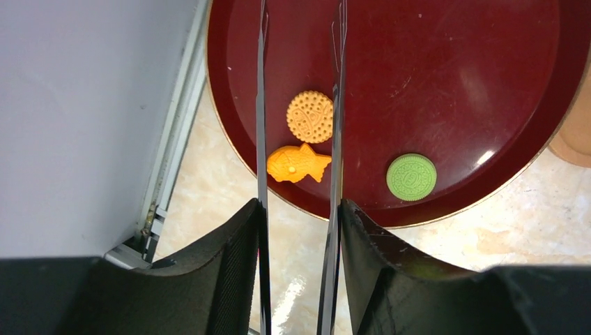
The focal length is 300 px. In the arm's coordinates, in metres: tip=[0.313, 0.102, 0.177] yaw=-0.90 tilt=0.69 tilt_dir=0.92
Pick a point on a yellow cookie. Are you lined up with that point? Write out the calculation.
Yellow cookie: pixel (311, 105)
Spot straight below the gripper: (331, 156)
Offset right in the image ≈ -0.018 m
Offset up in the image ≈ 0.049 m
Image right, in the arm's axes = (cos(yaw), sin(yaw)) = (cos(-0.90), sin(-0.90)) = (0.622, -0.783)
Image up, in the arm's axes = (-sin(yaw), cos(yaw)) = (0.783, 0.622)
Move = offset right × image right + offset up × image up = -0.018 × (0.622, -0.783) + 0.049 × (0.783, 0.622) = (0.027, 0.045) m
Goal = tip + move = (0.313, 0.102) + (0.027, 0.045) = (0.340, 0.147) m
Length of the move = √(0.027² + 0.045²) = 0.052 m
Lined up (within 0.02 m)? 0.052 ≥ 0.02, so no
